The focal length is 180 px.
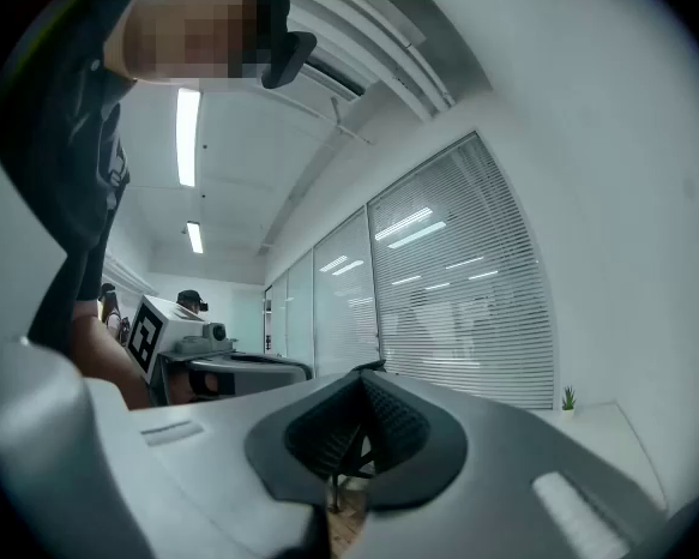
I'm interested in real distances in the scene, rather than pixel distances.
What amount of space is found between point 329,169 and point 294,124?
2.598 ft

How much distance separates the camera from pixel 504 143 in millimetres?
687

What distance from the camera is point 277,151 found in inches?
79.54

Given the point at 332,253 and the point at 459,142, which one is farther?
the point at 332,253

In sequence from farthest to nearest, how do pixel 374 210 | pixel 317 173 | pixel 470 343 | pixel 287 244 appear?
1. pixel 287 244
2. pixel 317 173
3. pixel 374 210
4. pixel 470 343

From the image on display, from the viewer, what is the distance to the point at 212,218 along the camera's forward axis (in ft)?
10.02

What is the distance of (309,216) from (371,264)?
1608 millimetres

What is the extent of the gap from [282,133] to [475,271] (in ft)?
8.09

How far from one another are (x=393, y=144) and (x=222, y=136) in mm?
2044

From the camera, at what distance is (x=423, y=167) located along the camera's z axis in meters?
1.18

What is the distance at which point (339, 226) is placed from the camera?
1.99m

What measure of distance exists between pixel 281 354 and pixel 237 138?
11.717 feet

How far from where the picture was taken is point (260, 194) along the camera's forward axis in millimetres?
2708

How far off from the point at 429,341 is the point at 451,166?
117.8 centimetres

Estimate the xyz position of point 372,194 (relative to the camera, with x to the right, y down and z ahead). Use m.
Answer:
(0.205, -0.786, 1.583)

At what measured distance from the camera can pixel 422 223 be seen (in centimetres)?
116.9

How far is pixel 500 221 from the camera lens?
2.515ft

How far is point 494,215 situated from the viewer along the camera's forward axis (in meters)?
0.79

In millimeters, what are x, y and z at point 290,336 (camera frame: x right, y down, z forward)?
(-985, 947, 2896)

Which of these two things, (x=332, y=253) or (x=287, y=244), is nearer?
(x=332, y=253)

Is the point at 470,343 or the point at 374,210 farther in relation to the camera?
the point at 374,210

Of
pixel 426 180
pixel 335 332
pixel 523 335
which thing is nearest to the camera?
pixel 523 335

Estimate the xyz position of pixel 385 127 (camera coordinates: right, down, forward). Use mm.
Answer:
(347, -1559, 1520)
